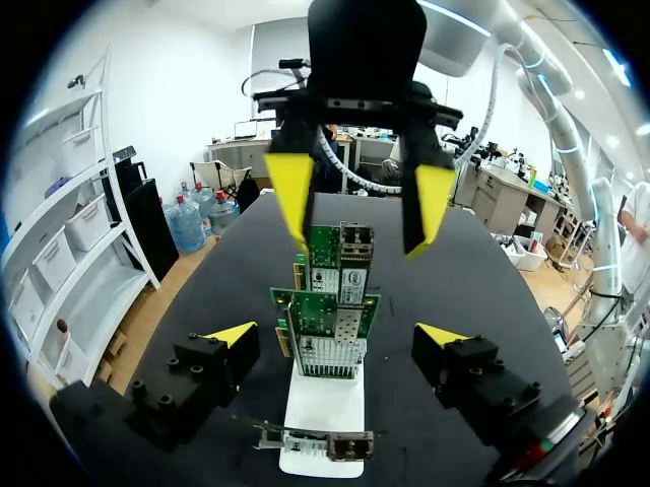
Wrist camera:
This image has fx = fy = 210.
(1) Tell me: the spot at (x=271, y=366) or the spot at (x=221, y=193), which is nearer the camera?
(A) the spot at (x=271, y=366) (B) the spot at (x=221, y=193)
Solution: (A) the spot at (x=271, y=366)
(2) Which one is more in the foreground, the spot at (x=230, y=190) or the spot at (x=188, y=302)?
(A) the spot at (x=188, y=302) (B) the spot at (x=230, y=190)
Solution: (A) the spot at (x=188, y=302)
(3) Depth estimate for the spot at (x=183, y=113), please.
(A) 0.81 m (B) 1.49 m
Solution: (B) 1.49 m
(4) Which one is farther, camera-wise: the spot at (x=484, y=246) or the spot at (x=456, y=190)?
(A) the spot at (x=456, y=190) (B) the spot at (x=484, y=246)
Solution: (A) the spot at (x=456, y=190)
(5) Could you work out the distance between the spot at (x=221, y=193) and the spot at (x=456, y=190)?
(A) 4.16 m (B) 1.29 m (C) 2.31 m
Solution: (C) 2.31 m
